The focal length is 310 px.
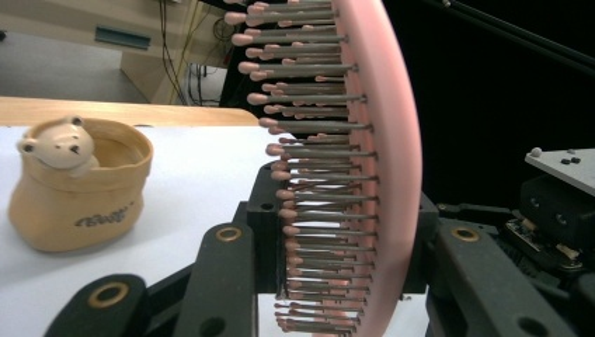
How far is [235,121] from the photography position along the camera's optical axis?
57.9cm

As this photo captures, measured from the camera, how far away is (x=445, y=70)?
3.282ft

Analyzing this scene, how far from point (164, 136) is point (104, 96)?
57.70 inches

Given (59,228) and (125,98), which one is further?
(125,98)

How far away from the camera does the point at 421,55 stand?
1.05m

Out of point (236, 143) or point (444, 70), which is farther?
point (444, 70)

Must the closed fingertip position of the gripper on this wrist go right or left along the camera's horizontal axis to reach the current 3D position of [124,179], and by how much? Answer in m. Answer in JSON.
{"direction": "left", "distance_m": 0.132}

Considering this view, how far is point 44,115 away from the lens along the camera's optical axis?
14.23 inches

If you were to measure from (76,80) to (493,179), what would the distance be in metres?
1.93

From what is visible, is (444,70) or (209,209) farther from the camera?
(444,70)

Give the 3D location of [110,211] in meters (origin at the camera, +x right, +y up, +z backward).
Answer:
(-0.137, -0.031, -0.221)

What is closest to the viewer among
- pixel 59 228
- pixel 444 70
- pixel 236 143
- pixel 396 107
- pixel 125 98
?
pixel 396 107

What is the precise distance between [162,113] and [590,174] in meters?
0.51

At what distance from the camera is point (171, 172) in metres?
0.35

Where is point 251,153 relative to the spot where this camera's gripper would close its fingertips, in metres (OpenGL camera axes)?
(-0.080, 0.030, -0.352)

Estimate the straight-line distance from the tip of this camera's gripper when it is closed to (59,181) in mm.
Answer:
176

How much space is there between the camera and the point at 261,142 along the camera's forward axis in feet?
1.67

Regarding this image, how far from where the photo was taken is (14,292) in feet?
0.62

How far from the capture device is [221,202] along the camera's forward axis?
0.34m

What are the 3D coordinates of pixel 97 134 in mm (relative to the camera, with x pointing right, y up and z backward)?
(-162, 28, -245)

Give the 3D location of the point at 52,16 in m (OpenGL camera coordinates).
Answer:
(-0.886, 0.551, -1.092)

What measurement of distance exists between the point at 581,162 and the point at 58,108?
20.57 inches

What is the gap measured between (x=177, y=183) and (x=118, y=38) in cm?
126.0

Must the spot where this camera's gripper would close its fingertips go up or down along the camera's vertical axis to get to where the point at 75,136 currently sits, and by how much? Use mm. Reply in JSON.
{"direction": "up", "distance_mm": 26}

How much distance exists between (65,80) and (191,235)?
1.72 m

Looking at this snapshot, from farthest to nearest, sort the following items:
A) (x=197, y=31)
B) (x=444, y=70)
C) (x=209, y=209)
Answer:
(x=197, y=31) → (x=444, y=70) → (x=209, y=209)

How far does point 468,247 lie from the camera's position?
0.07 metres
